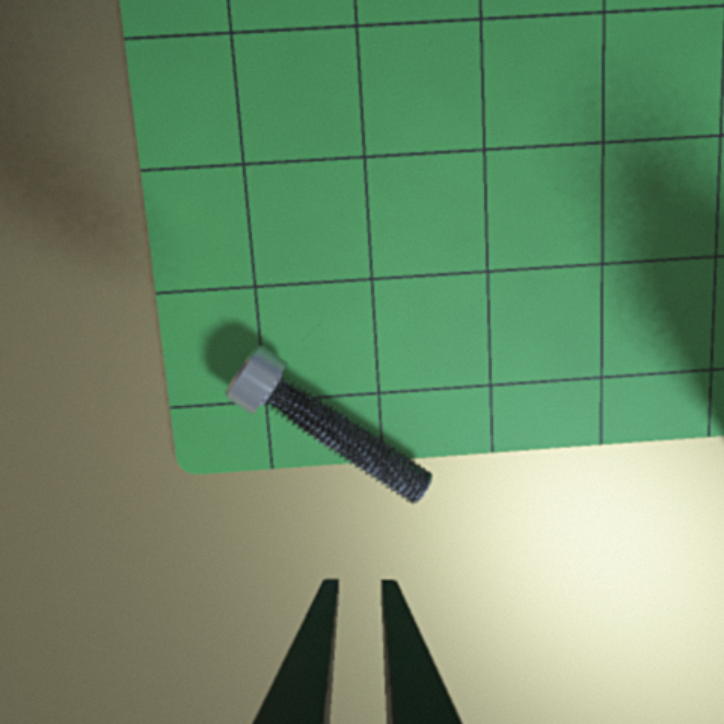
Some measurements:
> Depth to the point at (388, 168), please.
about 9.5 inches
> Using depth, how far is the bolt near (325, 424) from the point at (406, 166)?
about 4.2 inches
> How much distance separates the camera from the bolt near (325, 424)?
about 9.4 inches
